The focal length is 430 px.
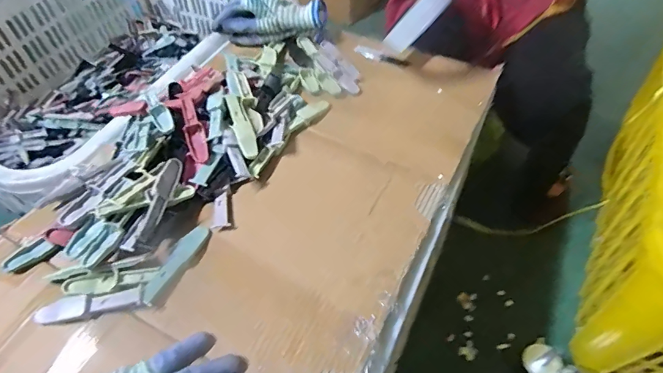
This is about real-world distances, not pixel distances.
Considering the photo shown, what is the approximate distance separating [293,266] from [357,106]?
10.86 inches

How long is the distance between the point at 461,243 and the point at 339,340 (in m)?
0.618

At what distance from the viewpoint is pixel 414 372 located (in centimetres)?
79.4

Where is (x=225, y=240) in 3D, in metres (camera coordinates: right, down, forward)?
(-0.122, 0.061, 0.493)

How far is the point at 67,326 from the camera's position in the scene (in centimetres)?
42.6

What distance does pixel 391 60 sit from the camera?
69.6 cm

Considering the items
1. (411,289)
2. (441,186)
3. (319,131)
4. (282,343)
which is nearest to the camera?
(282,343)

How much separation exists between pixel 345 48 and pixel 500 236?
21.30 inches

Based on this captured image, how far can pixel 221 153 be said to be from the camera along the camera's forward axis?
54.3cm

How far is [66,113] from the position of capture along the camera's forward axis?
1.052m

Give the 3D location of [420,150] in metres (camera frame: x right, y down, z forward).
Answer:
(0.121, -0.049, 0.584)

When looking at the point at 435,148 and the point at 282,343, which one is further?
the point at 435,148

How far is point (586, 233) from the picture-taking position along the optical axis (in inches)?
39.63

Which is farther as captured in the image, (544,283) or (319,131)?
(544,283)

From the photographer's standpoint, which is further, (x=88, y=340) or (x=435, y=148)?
(x=435, y=148)

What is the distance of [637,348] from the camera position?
643mm

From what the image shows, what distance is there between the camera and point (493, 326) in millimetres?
849

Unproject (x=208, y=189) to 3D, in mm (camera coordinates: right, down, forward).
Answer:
(-149, 4, 520)

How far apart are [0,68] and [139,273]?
0.845 metres

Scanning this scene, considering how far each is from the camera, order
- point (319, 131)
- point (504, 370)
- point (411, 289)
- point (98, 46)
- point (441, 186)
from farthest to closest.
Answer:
point (98, 46)
point (504, 370)
point (319, 131)
point (441, 186)
point (411, 289)

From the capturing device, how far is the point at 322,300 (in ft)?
1.457

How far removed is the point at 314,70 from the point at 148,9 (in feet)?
2.788

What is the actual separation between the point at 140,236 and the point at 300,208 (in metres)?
0.181
